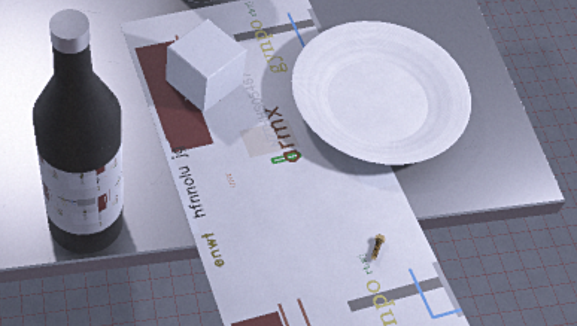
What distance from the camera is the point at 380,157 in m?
1.016

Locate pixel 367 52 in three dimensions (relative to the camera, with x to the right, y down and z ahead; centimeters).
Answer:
(9.1, -12.8, 110.8)

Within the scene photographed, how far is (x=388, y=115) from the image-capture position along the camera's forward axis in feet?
3.500

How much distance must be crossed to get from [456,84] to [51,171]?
48.8cm

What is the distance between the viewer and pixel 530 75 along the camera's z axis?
2377 mm

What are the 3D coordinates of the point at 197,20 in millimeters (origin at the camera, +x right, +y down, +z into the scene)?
(-107, -169, 1112)

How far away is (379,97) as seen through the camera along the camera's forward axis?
42.48 inches

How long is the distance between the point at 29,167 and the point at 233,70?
242mm

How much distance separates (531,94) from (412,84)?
52.18 inches

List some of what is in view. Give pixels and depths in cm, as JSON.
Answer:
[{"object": "plate", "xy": [380, 93], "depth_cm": 108.3}, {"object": "bottle", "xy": [79, 143], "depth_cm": 77.1}, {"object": "cube", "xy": [205, 64], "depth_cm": 100.0}]

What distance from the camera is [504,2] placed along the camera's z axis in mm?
2503

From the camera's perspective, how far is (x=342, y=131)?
104.2cm

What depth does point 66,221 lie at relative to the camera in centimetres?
87.6

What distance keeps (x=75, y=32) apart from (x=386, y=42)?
0.500m

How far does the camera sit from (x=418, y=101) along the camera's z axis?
1.083 m
